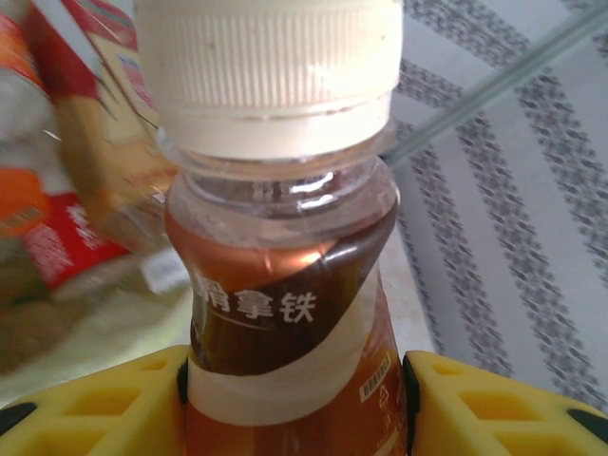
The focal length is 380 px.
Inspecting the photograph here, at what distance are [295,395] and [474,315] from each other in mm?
827

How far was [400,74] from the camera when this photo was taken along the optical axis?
692 millimetres

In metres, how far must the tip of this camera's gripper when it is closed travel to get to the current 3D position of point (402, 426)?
0.027

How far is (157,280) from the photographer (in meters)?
0.209

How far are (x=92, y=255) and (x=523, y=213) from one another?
746 mm

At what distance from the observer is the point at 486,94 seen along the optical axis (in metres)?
0.761

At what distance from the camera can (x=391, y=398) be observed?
0.075m

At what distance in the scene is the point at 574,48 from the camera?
0.651 metres

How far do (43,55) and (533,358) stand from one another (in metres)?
0.832

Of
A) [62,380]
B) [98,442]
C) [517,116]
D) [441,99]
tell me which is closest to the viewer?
[98,442]

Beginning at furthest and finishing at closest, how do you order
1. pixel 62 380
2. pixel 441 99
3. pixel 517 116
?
1. pixel 441 99
2. pixel 517 116
3. pixel 62 380

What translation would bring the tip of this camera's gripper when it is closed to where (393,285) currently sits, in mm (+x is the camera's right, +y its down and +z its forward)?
(199, 79, 683)

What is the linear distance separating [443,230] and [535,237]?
0.635ft

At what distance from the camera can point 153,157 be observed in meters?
0.202

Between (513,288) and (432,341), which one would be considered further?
(432,341)

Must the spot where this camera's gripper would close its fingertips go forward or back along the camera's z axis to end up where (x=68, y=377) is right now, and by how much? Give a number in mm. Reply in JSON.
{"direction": "forward", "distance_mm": 76}

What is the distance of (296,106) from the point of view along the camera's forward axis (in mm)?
53

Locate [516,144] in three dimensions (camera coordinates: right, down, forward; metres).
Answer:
(0.428, -0.169, 0.726)

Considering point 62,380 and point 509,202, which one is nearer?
point 62,380

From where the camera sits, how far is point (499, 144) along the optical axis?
29.67 inches

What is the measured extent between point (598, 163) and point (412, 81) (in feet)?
1.140

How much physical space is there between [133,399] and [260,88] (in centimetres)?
6.0

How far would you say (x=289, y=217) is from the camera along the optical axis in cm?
6.1

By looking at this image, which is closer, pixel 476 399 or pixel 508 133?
pixel 476 399

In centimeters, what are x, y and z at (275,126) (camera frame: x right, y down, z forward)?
(-0.3, -1.5, 5.4)

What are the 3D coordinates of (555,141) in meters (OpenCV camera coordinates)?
(0.468, -0.164, 0.672)

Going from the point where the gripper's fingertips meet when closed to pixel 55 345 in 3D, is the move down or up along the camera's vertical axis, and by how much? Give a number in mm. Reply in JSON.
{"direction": "down", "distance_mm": 22}
